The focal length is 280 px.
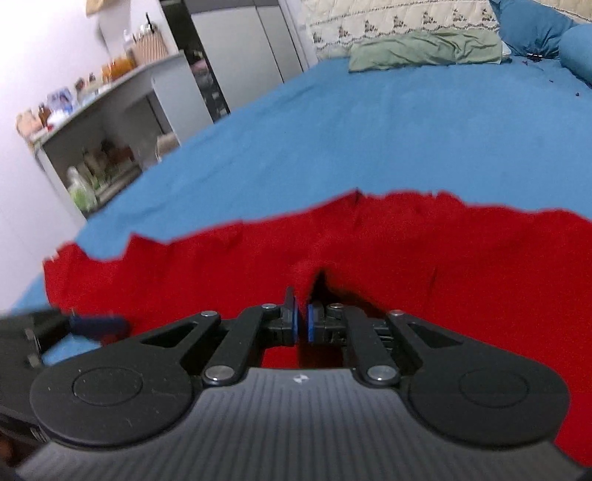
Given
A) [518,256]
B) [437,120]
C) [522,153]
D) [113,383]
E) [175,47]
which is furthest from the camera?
[175,47]

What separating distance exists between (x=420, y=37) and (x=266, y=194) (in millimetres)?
946

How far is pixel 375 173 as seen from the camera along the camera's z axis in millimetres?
301

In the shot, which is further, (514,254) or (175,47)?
(175,47)

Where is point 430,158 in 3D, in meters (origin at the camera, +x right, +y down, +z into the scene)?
(0.154, -0.089, 0.294)

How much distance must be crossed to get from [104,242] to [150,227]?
11.5 centimetres

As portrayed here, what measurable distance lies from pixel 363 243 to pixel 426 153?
0.184 m

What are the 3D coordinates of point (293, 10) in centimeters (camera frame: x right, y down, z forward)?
(-4.7, -135.2, 126.4)

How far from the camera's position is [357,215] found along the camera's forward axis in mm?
230

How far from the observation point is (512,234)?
15.5cm

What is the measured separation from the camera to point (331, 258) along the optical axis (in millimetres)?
194

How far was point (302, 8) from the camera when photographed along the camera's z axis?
3.796 feet

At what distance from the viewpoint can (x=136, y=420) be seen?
37 mm

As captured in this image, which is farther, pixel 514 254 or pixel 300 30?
pixel 300 30

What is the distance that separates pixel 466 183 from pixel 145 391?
0.955 ft

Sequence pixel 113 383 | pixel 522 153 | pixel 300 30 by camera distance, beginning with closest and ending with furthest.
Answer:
pixel 113 383 → pixel 522 153 → pixel 300 30

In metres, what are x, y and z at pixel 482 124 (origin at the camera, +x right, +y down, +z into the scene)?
(0.275, -0.164, 0.327)

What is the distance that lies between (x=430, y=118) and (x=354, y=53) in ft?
2.454

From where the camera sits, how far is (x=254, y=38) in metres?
1.138

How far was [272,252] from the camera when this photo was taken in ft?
0.732

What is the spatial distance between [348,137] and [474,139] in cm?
19.3

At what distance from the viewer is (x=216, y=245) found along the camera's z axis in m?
0.248

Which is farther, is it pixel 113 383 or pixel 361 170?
pixel 361 170
